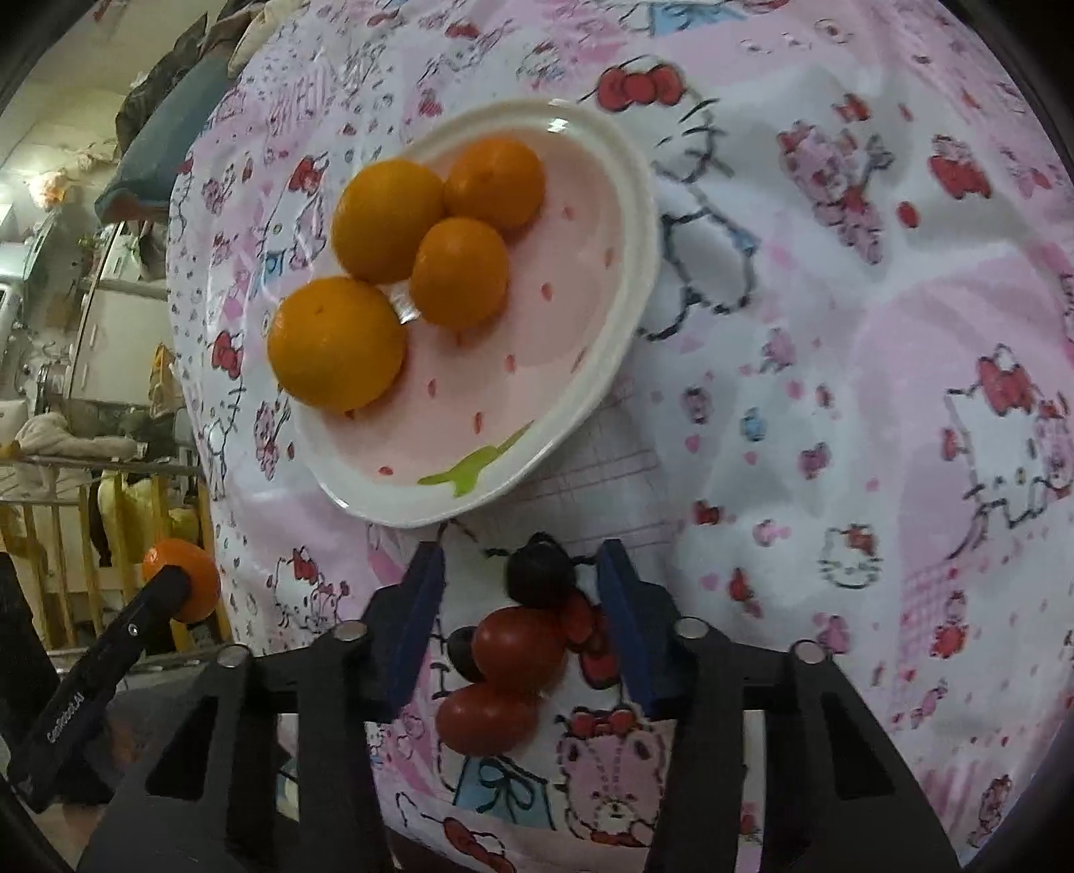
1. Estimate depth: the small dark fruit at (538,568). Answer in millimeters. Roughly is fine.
132 millimeters
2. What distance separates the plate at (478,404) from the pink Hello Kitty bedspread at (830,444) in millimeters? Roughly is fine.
124 millimeters
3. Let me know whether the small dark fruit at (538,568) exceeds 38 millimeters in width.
no
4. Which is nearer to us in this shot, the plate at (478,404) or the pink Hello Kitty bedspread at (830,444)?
the pink Hello Kitty bedspread
